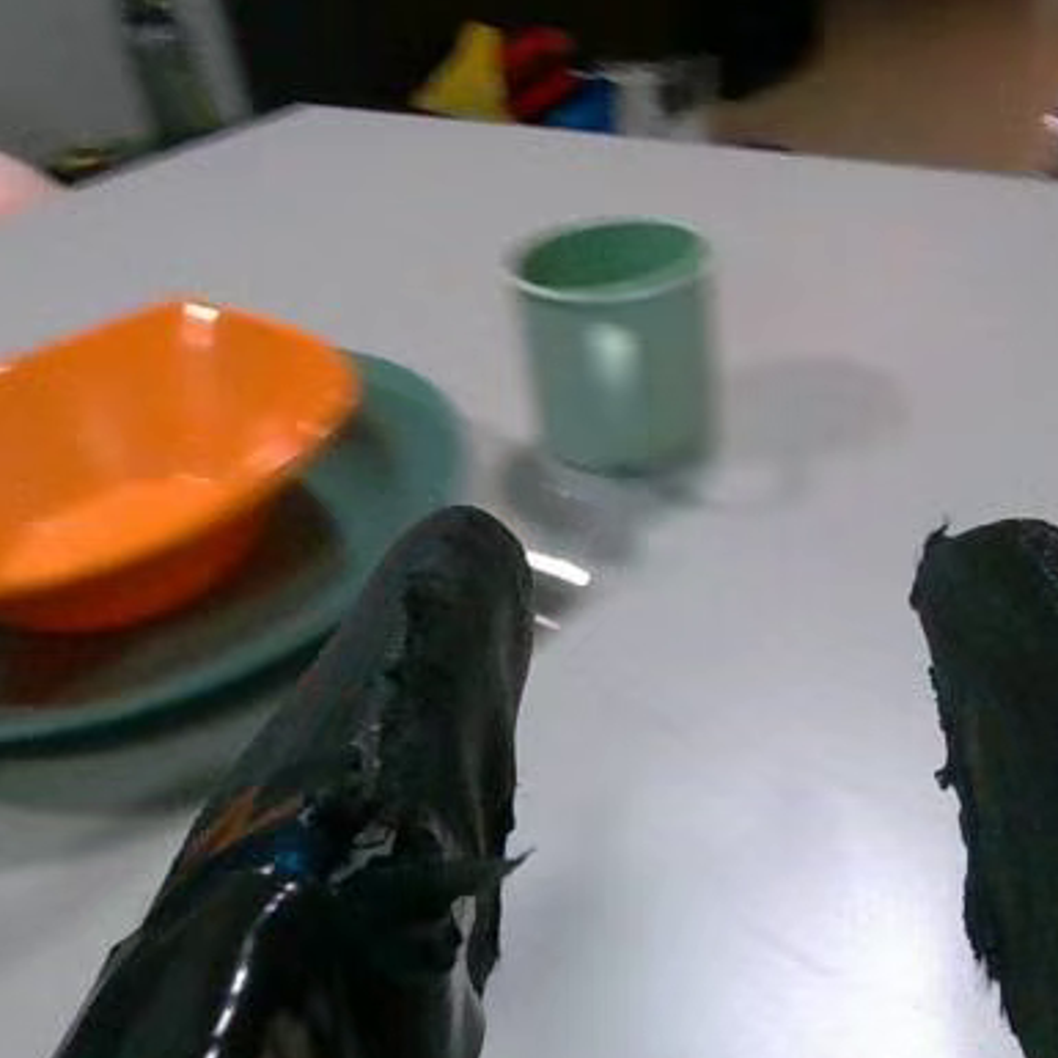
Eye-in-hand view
### Hey, could you tell me where the green mug sits relative to the gripper camera? Give me x, y, z in millimetres, with the axes defined as x right, y down, z forward.
-12, -61, 388

